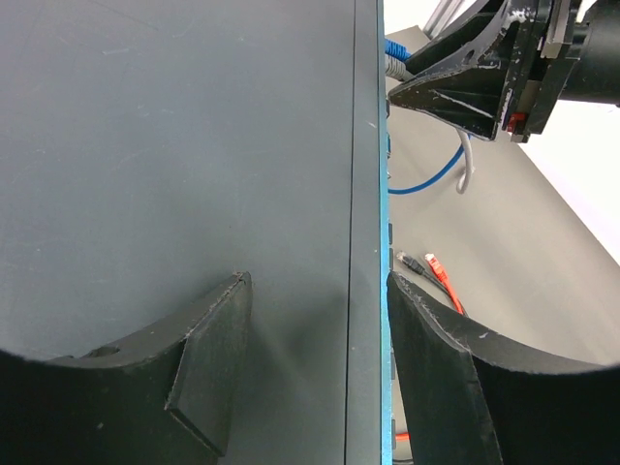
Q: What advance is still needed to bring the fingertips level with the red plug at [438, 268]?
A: 224 millimeters
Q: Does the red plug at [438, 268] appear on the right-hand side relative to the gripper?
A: Yes
